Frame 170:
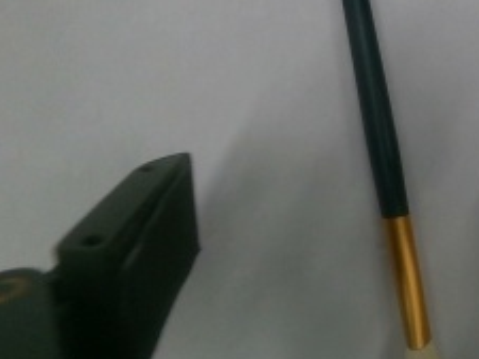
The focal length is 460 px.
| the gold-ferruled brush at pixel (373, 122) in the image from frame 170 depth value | 11.7 centimetres |
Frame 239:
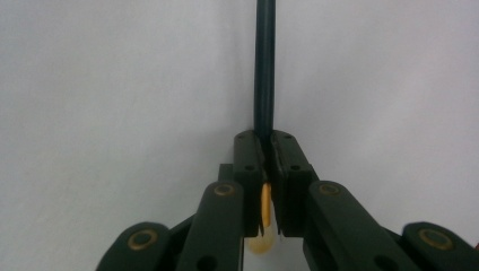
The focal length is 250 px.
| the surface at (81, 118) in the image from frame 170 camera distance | 13.1 centimetres |
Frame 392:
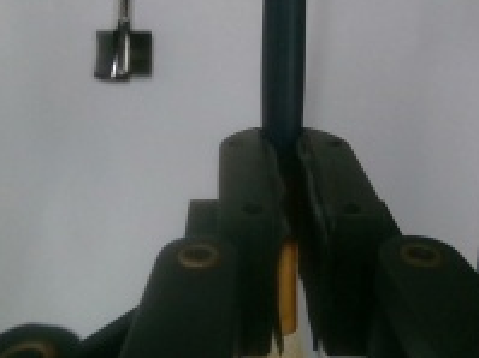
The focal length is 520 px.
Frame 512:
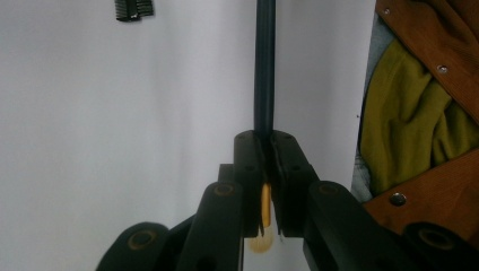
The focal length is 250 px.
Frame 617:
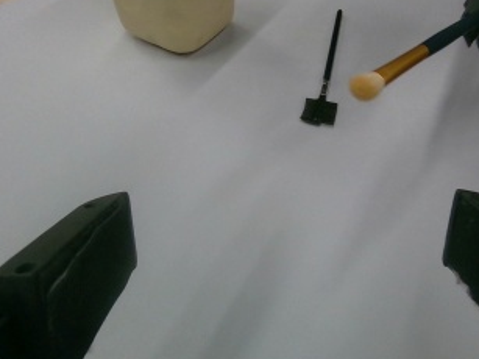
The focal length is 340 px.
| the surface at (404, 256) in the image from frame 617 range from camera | 19.0 centimetres |
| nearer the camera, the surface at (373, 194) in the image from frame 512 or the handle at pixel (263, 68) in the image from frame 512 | The handle at pixel (263, 68) in the image from frame 512 |
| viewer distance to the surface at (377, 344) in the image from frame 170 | 12.9 centimetres |
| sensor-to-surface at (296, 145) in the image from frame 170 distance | 12.5 centimetres |
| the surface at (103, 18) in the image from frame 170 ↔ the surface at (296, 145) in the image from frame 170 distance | 6.2 centimetres |
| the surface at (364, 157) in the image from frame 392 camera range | 23.9 centimetres |
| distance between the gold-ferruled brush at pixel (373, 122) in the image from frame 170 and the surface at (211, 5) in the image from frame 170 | 5.3 centimetres |
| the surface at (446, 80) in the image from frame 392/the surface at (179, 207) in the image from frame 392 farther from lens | The surface at (446, 80) in the image from frame 392 |
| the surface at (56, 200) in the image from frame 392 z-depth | 21.4 centimetres |
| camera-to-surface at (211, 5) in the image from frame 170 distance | 12.3 centimetres |
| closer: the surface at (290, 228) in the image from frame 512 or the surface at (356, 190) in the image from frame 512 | The surface at (290, 228) in the image from frame 512 |
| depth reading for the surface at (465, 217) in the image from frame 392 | 23.8 centimetres |
